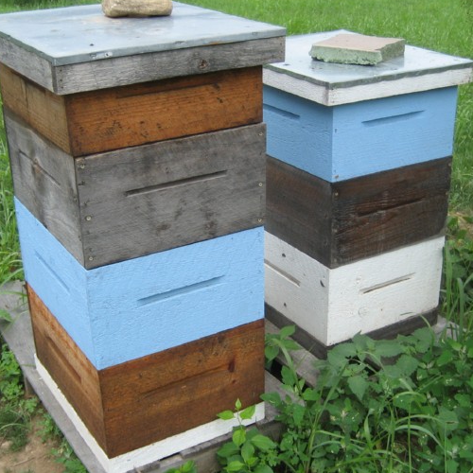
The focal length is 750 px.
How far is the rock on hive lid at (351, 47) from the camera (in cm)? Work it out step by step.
Edges: (311, 45), (403, 54)
Physical size ≈ 30.1 cm
Size in pixels = √((403 − 311)² + (54 − 45)²) = 92 px
Distance from the camera = focal length × physical size / size in pixels = 750 × 30.1 / 92 = 245.4 cm
